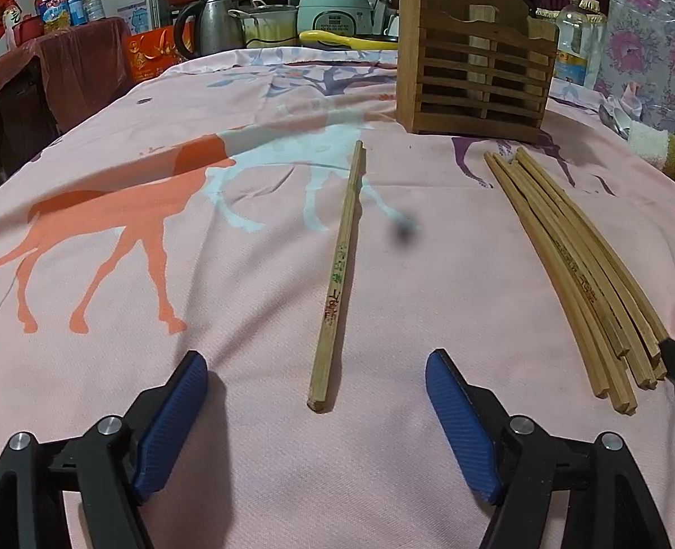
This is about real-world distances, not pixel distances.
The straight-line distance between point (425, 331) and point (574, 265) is 0.101 m.
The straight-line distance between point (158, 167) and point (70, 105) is 1.623 m.
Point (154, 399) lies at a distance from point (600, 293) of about 0.197 m.
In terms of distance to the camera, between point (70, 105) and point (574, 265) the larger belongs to point (70, 105).
